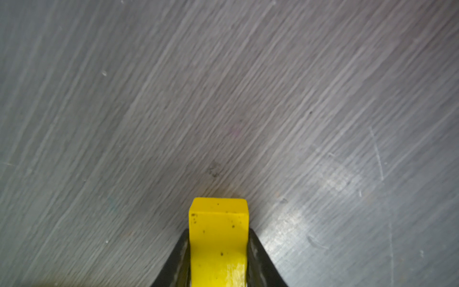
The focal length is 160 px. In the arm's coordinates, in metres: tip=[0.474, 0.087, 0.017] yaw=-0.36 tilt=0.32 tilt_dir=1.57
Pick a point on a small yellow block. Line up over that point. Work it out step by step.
Small yellow block: at (218, 224)
Going straight down, the gripper lands at: (223, 236)
Error right in the image ≈ -0.001 m
Error up in the image ≈ 0.018 m
Image right, in the arm's axes = (cos(yaw), sin(yaw)) = (cos(-0.36), sin(-0.36)) = (0.936, -0.352)
Image up, in the arm's axes = (-sin(yaw), cos(yaw)) = (0.352, 0.936)
Move = error right × image right + error up × image up = -0.001 × (0.936, -0.352) + 0.018 × (0.352, 0.936) = (0.005, 0.017) m
Target = tip + move = (0.474, 0.087) + (0.005, 0.017) = (0.479, 0.104) m
Length of the move = √(0.005² + 0.017²) = 0.018 m
Lined up before the move (within 0.02 m)? 0.018 < 0.02, so yes
